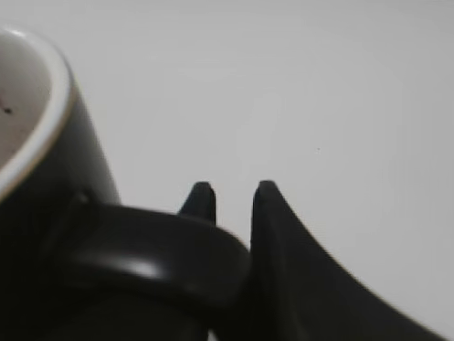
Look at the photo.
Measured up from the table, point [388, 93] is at 0 centimetres.
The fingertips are 3 centimetres off the table.
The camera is 13 centimetres above the table.
